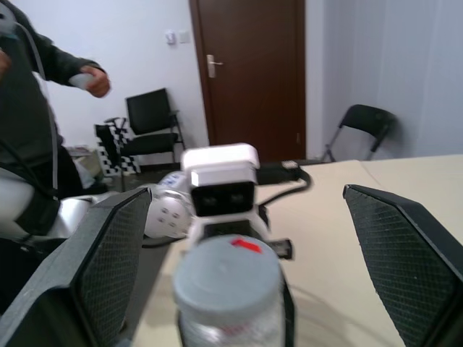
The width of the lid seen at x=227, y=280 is 4.7cm.
